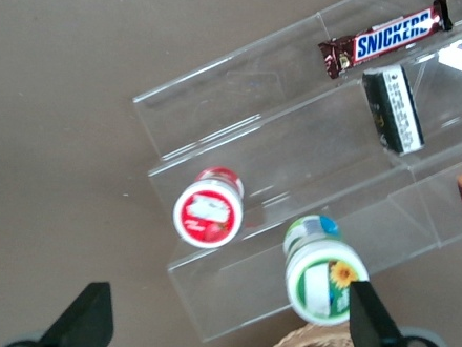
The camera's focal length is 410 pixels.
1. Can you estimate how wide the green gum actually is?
2.1in
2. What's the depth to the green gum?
10.6in
